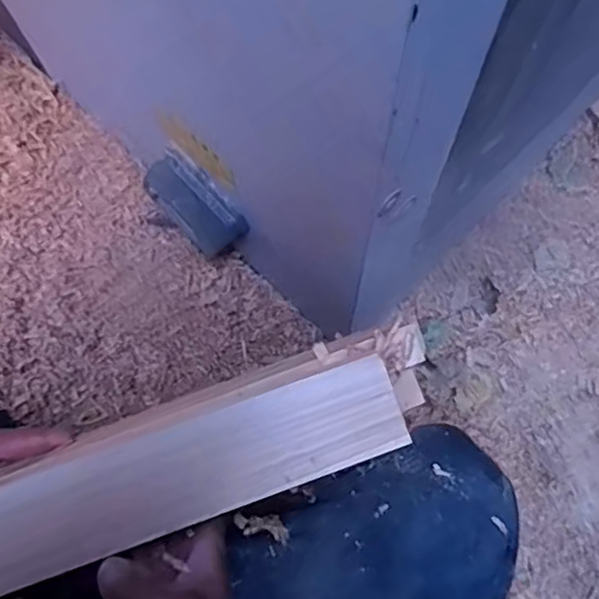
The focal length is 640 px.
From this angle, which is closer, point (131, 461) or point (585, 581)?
point (131, 461)

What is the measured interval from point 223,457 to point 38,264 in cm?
50.9

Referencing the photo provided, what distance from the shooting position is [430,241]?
65.7 centimetres

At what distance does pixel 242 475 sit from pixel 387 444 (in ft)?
0.298

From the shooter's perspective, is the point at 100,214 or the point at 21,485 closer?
the point at 21,485

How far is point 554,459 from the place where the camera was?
0.812 meters

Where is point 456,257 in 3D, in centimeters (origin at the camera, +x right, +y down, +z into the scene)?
(21.7, -5.3, 86.9)

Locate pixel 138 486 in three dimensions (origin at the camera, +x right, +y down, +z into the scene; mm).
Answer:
(-95, 114, 381)

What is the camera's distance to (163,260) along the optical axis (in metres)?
0.784

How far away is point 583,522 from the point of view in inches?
31.00

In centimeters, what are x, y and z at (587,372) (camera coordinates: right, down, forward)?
(39.7, 10.4, 85.2)

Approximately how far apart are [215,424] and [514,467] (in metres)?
0.560

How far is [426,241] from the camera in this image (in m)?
0.646

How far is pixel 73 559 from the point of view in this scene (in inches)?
14.67

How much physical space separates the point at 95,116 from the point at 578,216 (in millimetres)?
681

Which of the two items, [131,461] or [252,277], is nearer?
[131,461]

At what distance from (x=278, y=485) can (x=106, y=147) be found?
58.0 centimetres

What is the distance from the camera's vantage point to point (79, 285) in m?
0.777

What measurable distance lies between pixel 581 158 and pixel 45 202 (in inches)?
29.20

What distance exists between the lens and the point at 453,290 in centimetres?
85.5

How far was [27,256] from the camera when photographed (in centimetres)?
79.4
